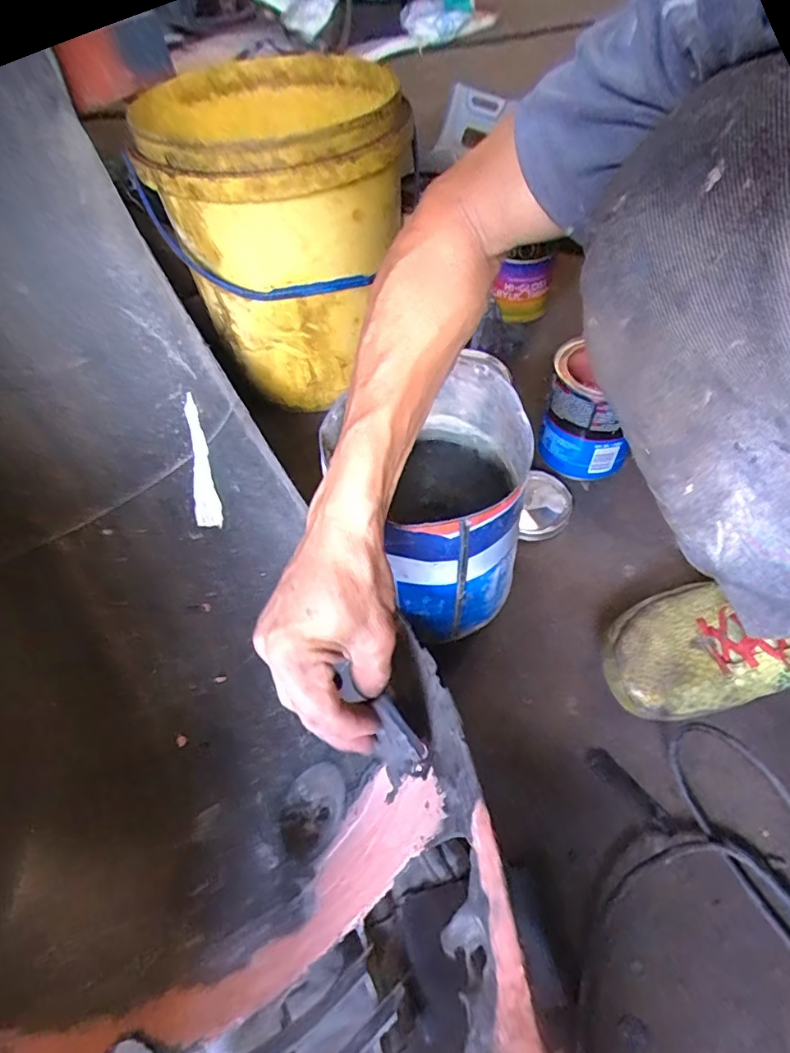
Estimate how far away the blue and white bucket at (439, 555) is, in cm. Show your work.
Edge pixels: (343, 395), (458, 639)
True size: about 23.6 cm
Size in pixels = sqrt((458 - 343)^2 + (639 - 395)^2) = 270 px
Focal length: about 550 px
Depth = focal length * true size / size in pixels = 550 * 23.6 / 270 = 48.1 cm
